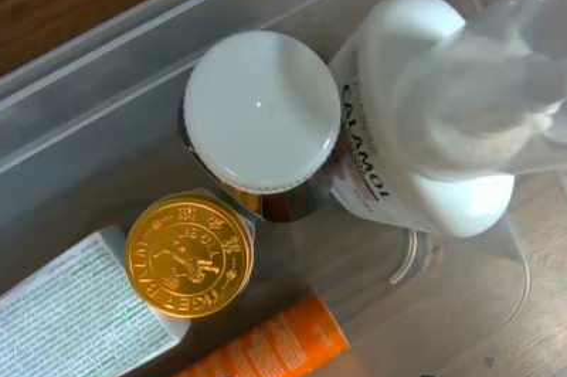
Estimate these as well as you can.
Operator: How wide is the white cap, for grasping purposes?
A. 1.7 cm
B. 2.9 cm
Robot: B
Operator: How far from the white cap at (261, 95) is the bottle at (529, 89)?
A. 1.6 cm
B. 4.6 cm
C. 2.7 cm
Robot: B
Operator: Would you say the container at (40, 162) or the bottle at (529, 89) is farther from the camera?
A. the bottle
B. the container
Robot: B
